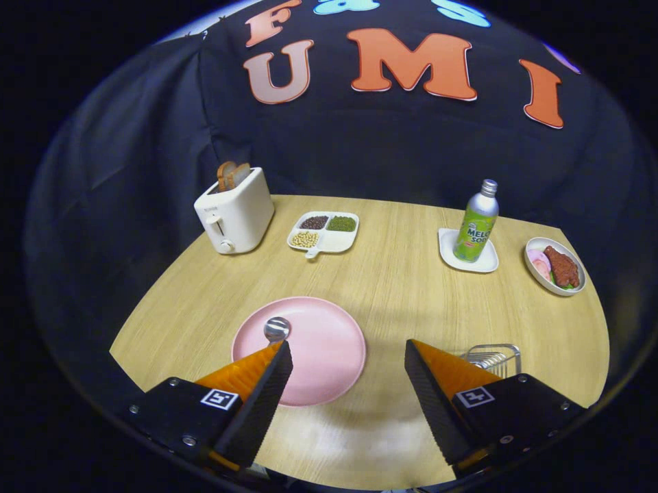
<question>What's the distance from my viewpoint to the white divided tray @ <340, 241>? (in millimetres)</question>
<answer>Somewhere near 492 millimetres.</answer>
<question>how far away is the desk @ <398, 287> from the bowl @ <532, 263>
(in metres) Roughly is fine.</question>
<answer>About 0.31 metres apart.</answer>
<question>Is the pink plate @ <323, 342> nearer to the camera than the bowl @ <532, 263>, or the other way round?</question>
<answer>I'd say the pink plate.</answer>
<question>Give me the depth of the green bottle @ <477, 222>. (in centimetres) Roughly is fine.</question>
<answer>I'd estimate 35 centimetres.</answer>
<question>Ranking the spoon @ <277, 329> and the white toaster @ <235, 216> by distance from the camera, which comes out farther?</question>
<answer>The white toaster is more distant.</answer>
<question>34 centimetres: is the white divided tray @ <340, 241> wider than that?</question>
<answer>no</answer>
